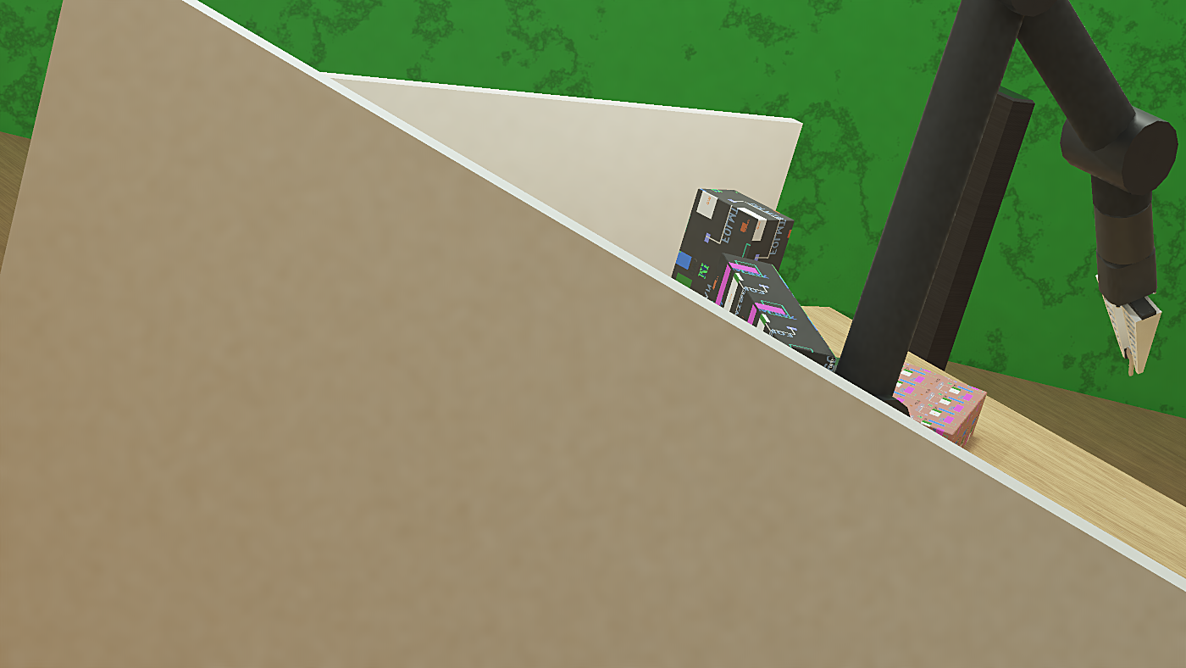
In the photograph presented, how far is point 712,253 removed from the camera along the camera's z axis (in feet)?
10.262

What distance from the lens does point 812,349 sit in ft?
8.302

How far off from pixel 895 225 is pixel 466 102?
763mm

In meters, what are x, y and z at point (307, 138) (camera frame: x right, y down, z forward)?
(-0.245, -0.168, 2.308)

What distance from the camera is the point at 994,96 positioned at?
2536 millimetres

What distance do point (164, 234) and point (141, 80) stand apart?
0.150 metres

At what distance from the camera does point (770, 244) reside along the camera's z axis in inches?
122.53

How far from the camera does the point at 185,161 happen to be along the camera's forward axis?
8.011 feet

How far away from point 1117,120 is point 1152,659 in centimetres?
105.7

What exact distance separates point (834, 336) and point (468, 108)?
1.845ft

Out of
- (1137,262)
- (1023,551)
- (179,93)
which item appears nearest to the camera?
(1023,551)

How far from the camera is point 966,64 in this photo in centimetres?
251.4

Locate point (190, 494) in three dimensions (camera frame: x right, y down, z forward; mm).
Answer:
(-365, 145, 2430)

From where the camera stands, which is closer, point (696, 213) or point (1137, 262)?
point (1137, 262)

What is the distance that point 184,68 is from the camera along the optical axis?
2.446 meters

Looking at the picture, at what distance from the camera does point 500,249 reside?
2.121m

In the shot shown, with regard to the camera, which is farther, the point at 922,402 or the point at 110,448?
the point at 922,402

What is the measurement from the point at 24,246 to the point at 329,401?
0.516 m

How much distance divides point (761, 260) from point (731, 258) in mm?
344

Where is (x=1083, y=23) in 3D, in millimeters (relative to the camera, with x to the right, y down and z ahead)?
(1089, -689, 5948)

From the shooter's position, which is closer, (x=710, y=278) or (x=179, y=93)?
(x=179, y=93)

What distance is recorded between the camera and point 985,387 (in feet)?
19.820

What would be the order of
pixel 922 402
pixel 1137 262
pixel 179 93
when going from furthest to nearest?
pixel 922 402 → pixel 1137 262 → pixel 179 93
